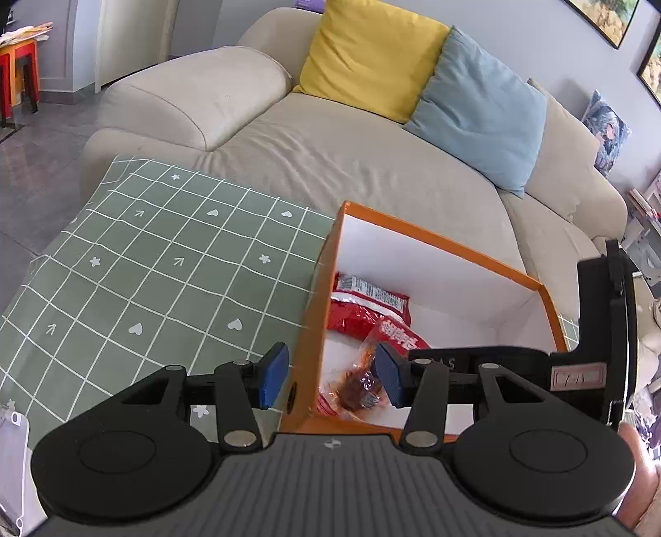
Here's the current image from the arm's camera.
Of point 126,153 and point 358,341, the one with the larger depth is point 126,153.
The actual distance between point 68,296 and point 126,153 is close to 0.348 metres.
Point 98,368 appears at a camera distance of 0.220 metres.
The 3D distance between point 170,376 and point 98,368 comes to 0.224 metres.
